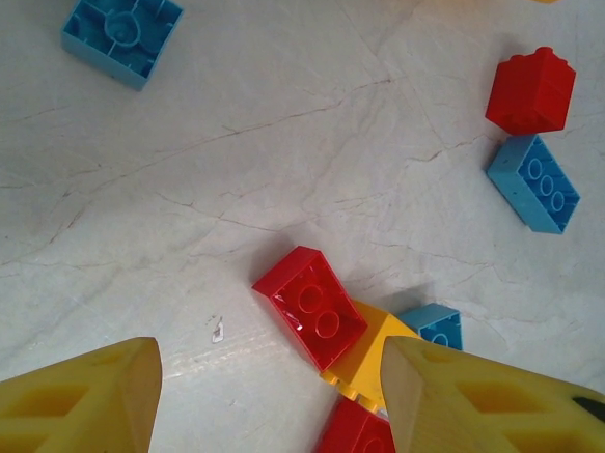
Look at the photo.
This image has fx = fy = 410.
(1) If the gripper's shell got scuffed by the red lego near (532, 89), which side, right or left in the camera's view, would the scuff most likely be on?
Solution: right
(2) A mislabeled point sits on the red lego near (532, 89) although it was supposed to mark the blue lego near (119, 27). Is the mistake an offset to the left or right?
Solution: right
(3) Shifting the blue lego near (119, 27) which way, left or right in the camera view, would widen the horizontal gap between it and the light-blue lego near (435, 322)?
Solution: left
(4) If this photo were flipped upside down, would the light-blue lego near (435, 322) appear above the blue lego near (119, 27)?
Solution: yes
(5) If the light-blue lego near (435, 322) slid straight toward the gripper, which way would it move across this image, right or left?
Solution: left
